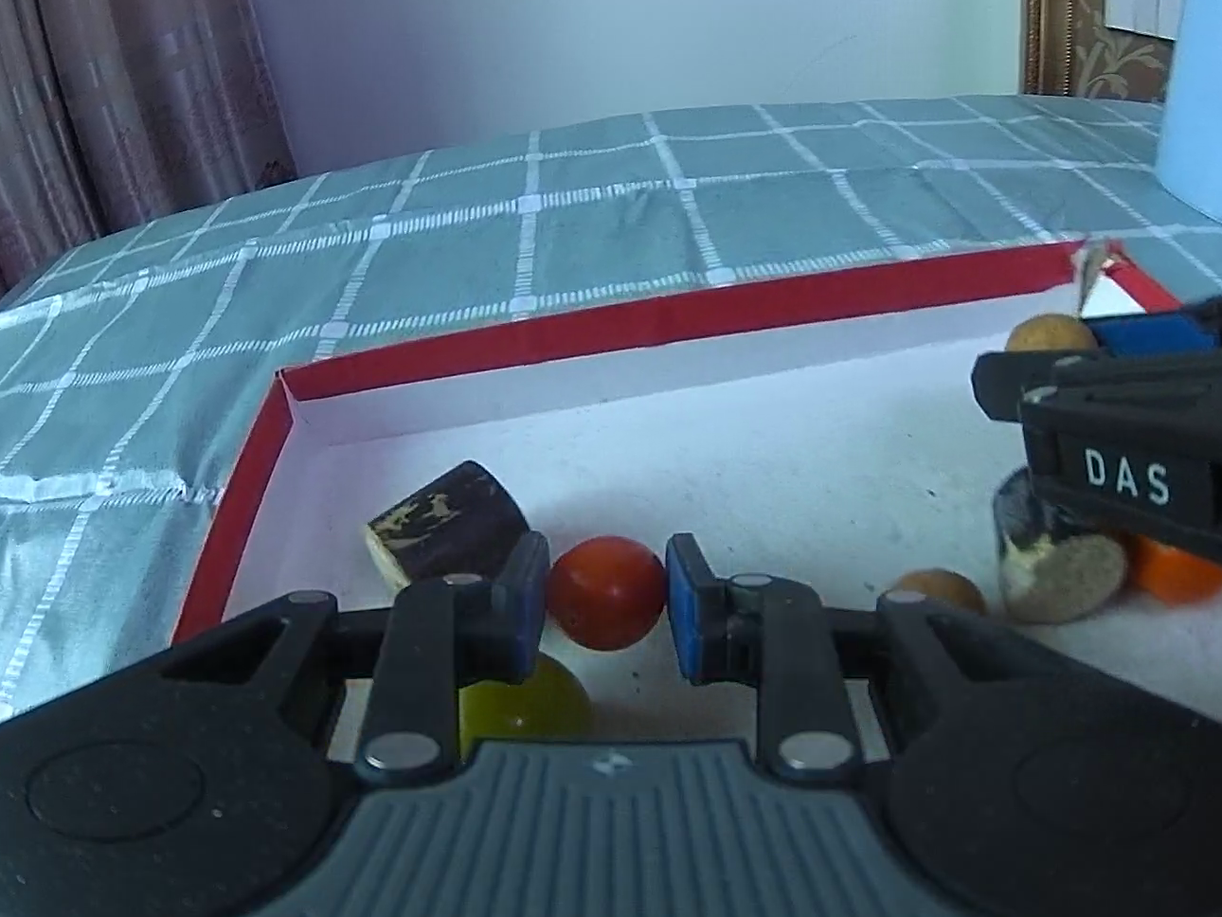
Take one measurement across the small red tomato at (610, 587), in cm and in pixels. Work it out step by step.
Physical size ≈ 2.4 cm
Opposite edges: (566, 633), (649, 549)
Size in the image = √((649 − 566)² + (633 − 549)²) = 118 px
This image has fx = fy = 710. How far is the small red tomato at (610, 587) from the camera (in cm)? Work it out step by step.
Distance = focal length × physical size / size in the image = 710 × 2.4 / 118 = 14.4 cm
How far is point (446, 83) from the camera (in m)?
1.060
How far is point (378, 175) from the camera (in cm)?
50.6
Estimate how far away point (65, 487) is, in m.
0.239
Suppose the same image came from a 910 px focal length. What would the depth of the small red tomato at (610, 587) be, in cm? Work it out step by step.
Distance = focal length × physical size / size in the image = 910 × 2.4 / 118 = 18.5 cm
